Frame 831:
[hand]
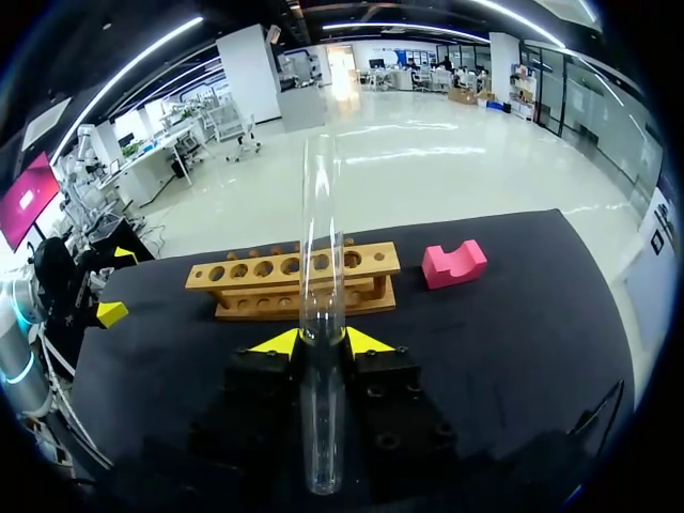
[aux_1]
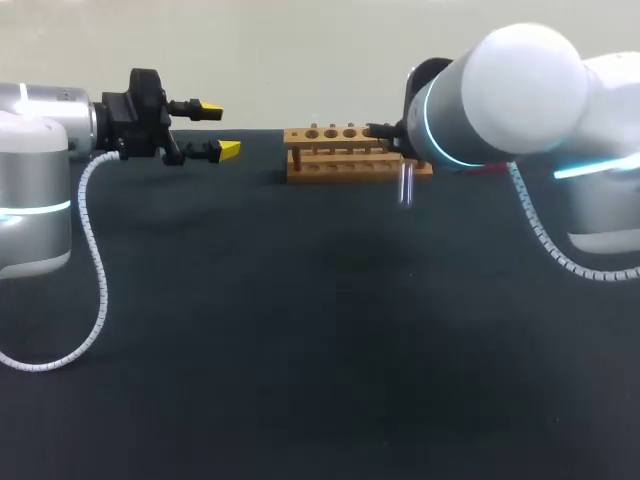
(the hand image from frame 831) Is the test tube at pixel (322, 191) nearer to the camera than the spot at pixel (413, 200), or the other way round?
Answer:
the test tube at pixel (322, 191)
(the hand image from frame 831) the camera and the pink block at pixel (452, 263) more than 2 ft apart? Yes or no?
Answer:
no
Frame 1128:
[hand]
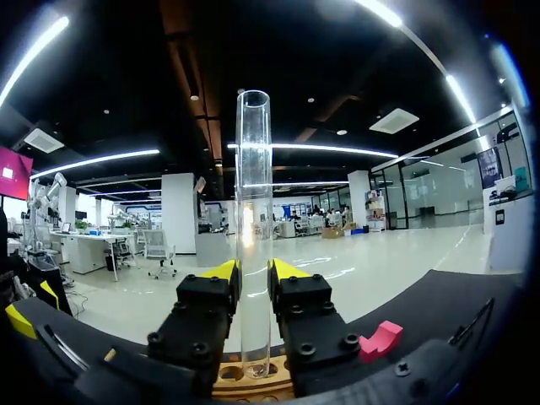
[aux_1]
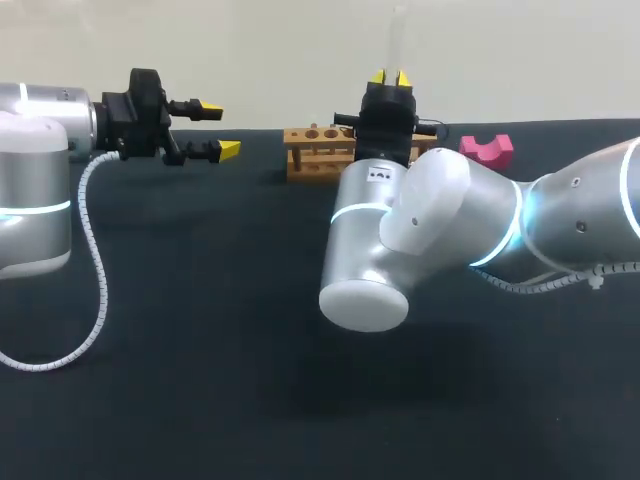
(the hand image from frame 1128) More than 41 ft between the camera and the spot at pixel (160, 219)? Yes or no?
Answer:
no
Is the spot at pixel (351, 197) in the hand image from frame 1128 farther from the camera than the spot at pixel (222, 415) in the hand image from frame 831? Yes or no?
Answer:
yes
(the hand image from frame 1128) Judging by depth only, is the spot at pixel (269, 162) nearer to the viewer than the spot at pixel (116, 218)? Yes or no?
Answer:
yes
